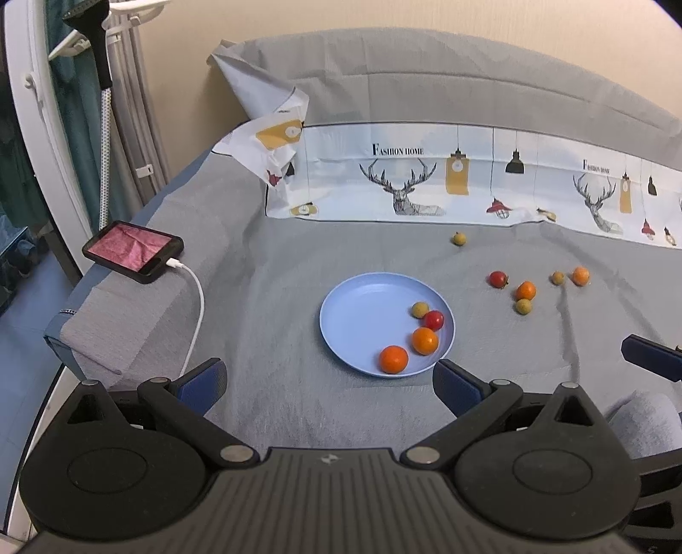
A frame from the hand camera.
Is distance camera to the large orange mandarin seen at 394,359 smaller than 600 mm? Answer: Yes.
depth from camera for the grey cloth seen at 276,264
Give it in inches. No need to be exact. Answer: Approximately 23 in.
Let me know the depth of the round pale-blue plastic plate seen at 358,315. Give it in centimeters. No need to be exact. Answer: Approximately 47 cm.
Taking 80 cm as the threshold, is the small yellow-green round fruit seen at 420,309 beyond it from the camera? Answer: No.
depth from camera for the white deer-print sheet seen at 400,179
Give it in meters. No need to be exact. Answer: Approximately 0.75 m.
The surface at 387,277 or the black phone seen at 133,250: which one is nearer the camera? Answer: The black phone seen at 133,250.
